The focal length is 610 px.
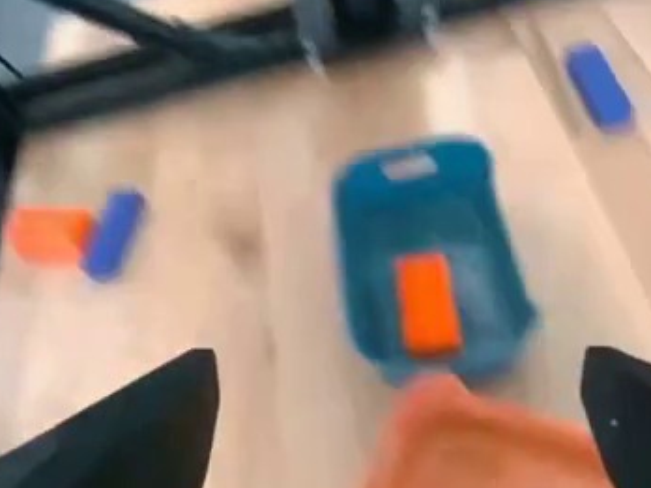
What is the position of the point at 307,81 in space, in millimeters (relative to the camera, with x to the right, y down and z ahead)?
(-15, -143, 540)

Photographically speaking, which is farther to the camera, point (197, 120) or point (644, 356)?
point (197, 120)

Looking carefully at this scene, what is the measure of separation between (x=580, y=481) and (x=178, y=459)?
28.6 cm

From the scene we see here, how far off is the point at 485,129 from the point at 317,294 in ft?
0.60

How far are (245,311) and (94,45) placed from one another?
0.37 metres

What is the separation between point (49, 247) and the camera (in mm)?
483

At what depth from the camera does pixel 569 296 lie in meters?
0.37

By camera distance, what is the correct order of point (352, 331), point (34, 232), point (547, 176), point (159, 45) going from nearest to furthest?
1. point (352, 331)
2. point (547, 176)
3. point (34, 232)
4. point (159, 45)

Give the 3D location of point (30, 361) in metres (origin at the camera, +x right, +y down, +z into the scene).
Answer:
(-0.211, 0.085, 0.433)

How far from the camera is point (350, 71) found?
1.751 ft

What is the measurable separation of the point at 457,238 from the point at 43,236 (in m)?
0.32

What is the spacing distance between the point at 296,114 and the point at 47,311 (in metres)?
0.25

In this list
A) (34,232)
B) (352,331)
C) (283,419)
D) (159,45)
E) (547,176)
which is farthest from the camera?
(159,45)

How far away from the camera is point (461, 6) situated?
0.53 m

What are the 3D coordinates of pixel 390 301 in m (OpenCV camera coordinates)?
(0.042, 0.038, 0.390)

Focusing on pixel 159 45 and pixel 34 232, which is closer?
pixel 34 232

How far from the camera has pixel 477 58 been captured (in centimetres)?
50.7

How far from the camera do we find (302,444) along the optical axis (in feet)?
1.17

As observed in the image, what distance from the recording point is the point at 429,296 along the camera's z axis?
1.179 feet

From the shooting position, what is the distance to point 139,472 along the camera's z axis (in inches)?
2.93

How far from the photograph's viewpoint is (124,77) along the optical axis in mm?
578

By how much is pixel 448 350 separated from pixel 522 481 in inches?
3.16

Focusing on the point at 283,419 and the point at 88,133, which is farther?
the point at 88,133
